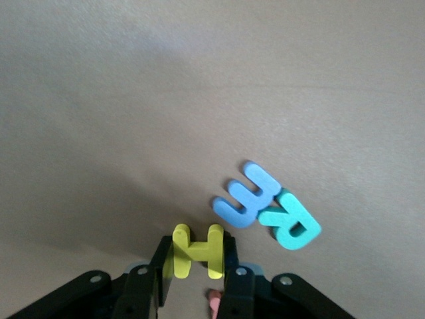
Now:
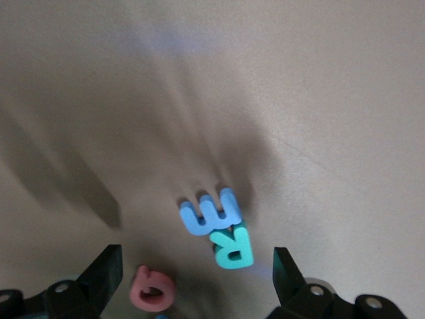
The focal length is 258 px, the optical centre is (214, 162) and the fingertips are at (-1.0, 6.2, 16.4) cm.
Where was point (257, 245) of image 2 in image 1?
[314, 206]
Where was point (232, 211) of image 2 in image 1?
[266, 181]
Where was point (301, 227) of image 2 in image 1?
[349, 163]
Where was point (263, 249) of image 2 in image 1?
[324, 208]
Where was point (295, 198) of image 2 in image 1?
[322, 136]
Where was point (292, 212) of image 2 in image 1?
[329, 153]
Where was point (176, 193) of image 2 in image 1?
[203, 195]
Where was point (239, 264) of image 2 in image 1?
[307, 237]
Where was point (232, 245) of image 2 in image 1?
[287, 219]
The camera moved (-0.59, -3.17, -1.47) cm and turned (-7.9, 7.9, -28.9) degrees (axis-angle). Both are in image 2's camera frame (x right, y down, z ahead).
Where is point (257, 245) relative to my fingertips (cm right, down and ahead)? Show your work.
Same point in image 1: (314, 206)
Lens distortion: small
Without the rotation = (314, 206) rotated by (7.9, -7.9, 28.9) degrees = (252, 202)
Shift in y = 202 - 245 = -43 px
Pixels from centre = 202 - 162 = 40 px
Depth = (focal length * move down - pixels from centre * move ahead) / shift = (258 * (-3.17) - 40 * (-1.47)) / (-43) = (-817.86 - (-58.8)) / (-43) = -759.06 / (-43) = 17.7 cm
Right of the camera = (x - centre x) * depth / focal length = (257 - 214) * 17.7 / 258 = 3.0 cm
Down from the camera = (y - centre y) * depth / focal length = (245 - 162) * 17.7 / 258 = 5.7 cm
Offset = (right, down, depth) - fingertips = (3.0, 5.7, 17.7) - (-1.0, 6.2, 16.4) = (4.0, -0.5, 1.3) cm
Between the fingers? maybe
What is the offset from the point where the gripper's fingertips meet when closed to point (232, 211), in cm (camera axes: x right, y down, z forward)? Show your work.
Same point in image 1: (266, 181)
Lens distortion: small
Without the rotation = (266, 181) rotated by (7.9, -7.9, 28.9) degrees = (224, 160)
Shift in y = 160 - 211 = -51 px
Pixels from centre = 160 - 162 = -2 px
Depth = (focal length * move down - pixels from centre * move ahead) / shift = (258 * (-3.17) - (-2) * (-1.47)) / (-51) = (-817.86 - 2.94) / (-51) = -820.8 / (-51) = 16.1 cm
Right of the camera = (x - centre x) * depth / focal length = (232 - 214) * 16.1 / 258 = 1.1 cm
Down from the camera = (y - centre y) * depth / focal length = (211 - 162) * 16.1 / 258 = 3.1 cm
Offset = (right, down, depth) - fingertips = (1.1, 3.1, 16.1) - (-1.0, 6.2, 16.4) = (2.1, -3.1, -0.3) cm
Between the fingers? no
